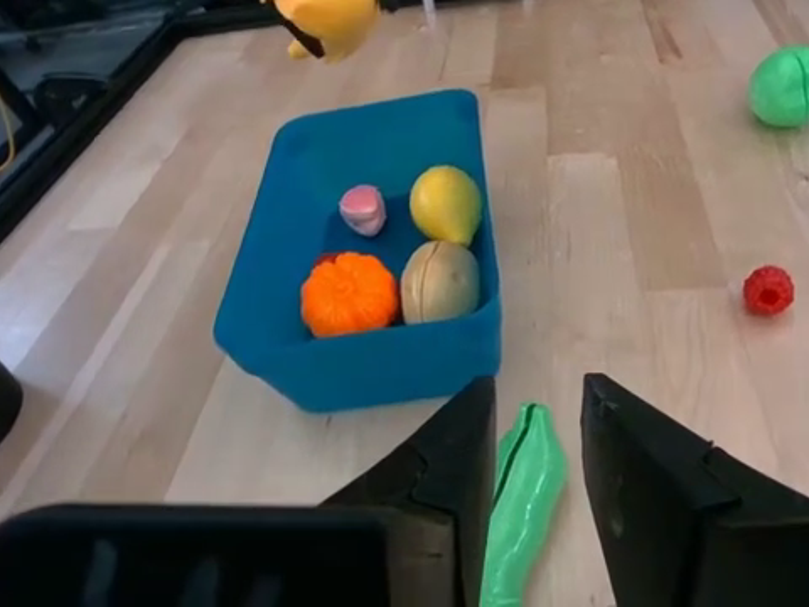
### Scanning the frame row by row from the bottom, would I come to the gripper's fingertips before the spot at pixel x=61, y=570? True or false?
False.

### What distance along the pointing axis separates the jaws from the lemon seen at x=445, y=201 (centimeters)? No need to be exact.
Around 22 centimeters.

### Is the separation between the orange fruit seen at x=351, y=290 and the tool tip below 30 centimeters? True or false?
True.

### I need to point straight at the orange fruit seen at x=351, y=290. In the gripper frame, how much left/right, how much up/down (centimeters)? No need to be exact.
Left 7 centimeters / down 3 centimeters.

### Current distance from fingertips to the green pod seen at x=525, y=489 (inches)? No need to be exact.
Around 4 inches.

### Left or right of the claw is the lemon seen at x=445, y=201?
Left.

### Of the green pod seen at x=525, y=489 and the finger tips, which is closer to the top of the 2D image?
The finger tips.

